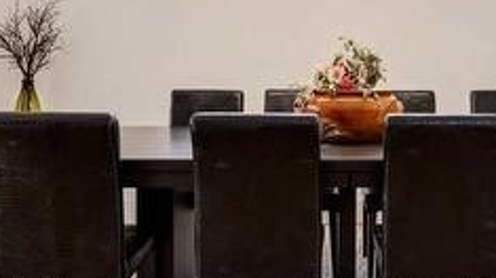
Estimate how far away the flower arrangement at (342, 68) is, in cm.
319.1
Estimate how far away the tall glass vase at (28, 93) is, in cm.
475.8
